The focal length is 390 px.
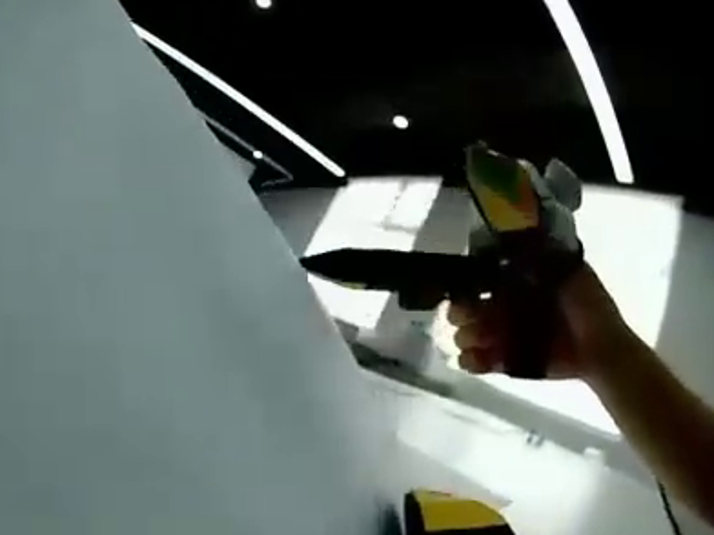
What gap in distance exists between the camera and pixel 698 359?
4.671ft

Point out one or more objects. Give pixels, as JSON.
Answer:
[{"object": "papers", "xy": [133, 403]}, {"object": "forearm", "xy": [687, 428]}]

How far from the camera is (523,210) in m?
0.208

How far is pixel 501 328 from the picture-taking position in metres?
0.248

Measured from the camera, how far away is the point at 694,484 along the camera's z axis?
14.5 centimetres
